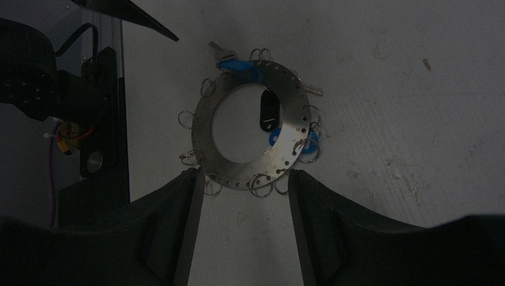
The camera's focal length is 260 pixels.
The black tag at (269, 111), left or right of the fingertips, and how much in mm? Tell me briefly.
I'd say 23 mm right.

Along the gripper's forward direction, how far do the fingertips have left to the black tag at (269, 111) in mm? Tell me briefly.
114 mm more.

